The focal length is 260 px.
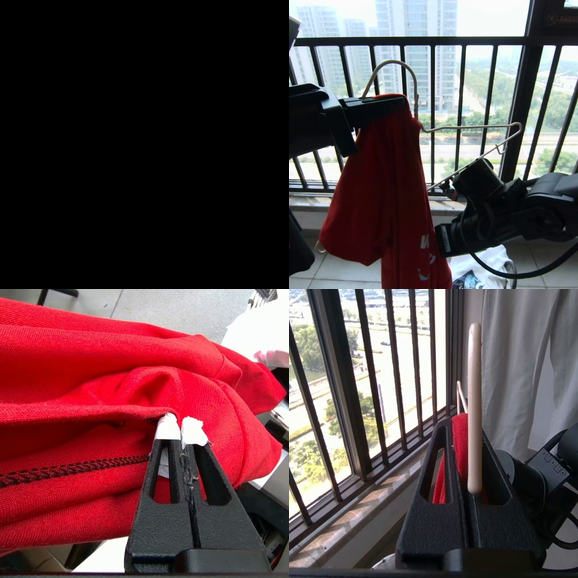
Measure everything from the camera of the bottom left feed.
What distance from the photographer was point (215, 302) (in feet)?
2.536

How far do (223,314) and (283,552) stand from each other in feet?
2.138

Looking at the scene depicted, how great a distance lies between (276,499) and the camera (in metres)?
0.515

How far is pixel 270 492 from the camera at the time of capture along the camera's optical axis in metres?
0.519

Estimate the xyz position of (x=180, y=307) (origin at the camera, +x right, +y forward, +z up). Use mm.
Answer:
(117, 834, 407)

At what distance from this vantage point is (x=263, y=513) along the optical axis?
1.742 feet

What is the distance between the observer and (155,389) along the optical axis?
0.150 metres

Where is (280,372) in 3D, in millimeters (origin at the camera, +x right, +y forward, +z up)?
(243, 450, 109)

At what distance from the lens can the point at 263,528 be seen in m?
0.632

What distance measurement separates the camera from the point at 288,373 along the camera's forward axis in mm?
440

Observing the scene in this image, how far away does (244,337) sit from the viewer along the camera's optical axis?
41.9cm

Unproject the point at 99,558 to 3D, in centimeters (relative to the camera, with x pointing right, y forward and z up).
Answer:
(-5.1, 30.1, -14.4)

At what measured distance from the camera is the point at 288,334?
385mm
